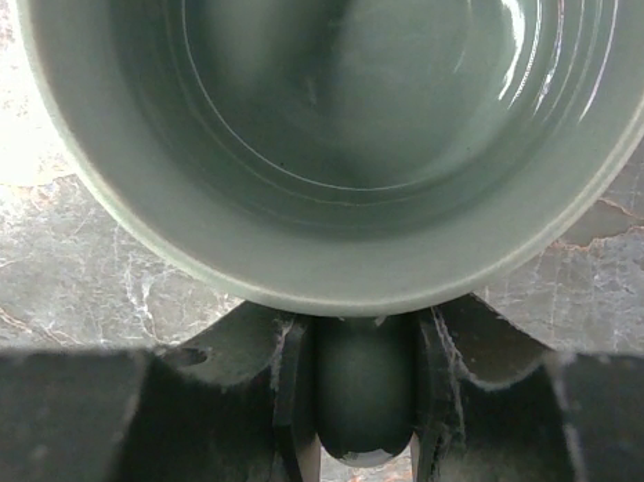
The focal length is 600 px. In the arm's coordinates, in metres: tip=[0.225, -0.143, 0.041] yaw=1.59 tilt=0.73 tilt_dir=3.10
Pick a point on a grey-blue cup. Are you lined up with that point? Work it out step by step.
Grey-blue cup: at (343, 50)
Going straight down, the gripper lands at: (366, 243)
Gap right in the image: about -0.005 m
Gap up in the image: about 0.048 m
Image right, in the arm's axes = (cos(yaw), sin(yaw)) = (cos(1.59), sin(1.59)) = (-0.019, 1.000)
Image up, in the arm's axes = (-sin(yaw), cos(yaw)) = (-1.000, -0.019)
Move = gap right * image right + gap up * image up = -0.005 * (-0.019, 1.000) + 0.048 * (-1.000, -0.019) = (-0.048, -0.006) m
New position = tip + move = (0.225, -0.143) + (-0.048, -0.006) = (0.177, -0.149) m
Length of the move = sqrt((-0.048)^2 + (-0.006)^2) = 0.048 m
Lined up (within 0.02 m)? 0.048 >= 0.02, so no
